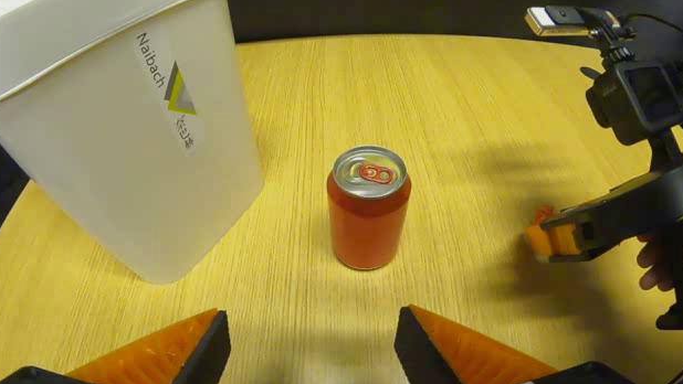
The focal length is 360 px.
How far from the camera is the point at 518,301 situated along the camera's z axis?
269 millimetres

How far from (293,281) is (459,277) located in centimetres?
14.4

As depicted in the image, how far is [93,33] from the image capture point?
131 mm

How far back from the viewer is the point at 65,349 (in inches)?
8.95

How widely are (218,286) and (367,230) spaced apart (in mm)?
149

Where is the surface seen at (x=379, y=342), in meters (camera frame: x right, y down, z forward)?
(0.032, 0.135, 0.255)

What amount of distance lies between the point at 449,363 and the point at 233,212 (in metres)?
0.271

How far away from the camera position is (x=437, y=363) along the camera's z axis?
10.2 centimetres

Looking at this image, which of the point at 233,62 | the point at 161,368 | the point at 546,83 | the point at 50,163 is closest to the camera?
the point at 161,368

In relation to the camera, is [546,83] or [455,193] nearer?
[455,193]

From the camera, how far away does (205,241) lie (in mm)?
304

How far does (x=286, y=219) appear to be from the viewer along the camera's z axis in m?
0.341

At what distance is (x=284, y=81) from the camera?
1.664 ft

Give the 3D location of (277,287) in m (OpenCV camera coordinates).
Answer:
(-0.053, 0.094, 0.291)

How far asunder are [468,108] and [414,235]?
0.240 m

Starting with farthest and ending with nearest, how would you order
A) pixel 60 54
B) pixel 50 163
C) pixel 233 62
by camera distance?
pixel 233 62
pixel 50 163
pixel 60 54

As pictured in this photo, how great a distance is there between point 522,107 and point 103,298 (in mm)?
580

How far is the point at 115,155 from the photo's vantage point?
0.185m

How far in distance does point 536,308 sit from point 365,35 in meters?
0.563

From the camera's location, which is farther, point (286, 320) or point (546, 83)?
point (546, 83)

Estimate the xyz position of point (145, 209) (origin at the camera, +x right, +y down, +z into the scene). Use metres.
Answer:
(-0.141, 0.016, 0.227)

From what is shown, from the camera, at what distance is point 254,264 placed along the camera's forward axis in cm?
30.6

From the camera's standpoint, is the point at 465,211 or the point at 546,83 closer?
the point at 465,211
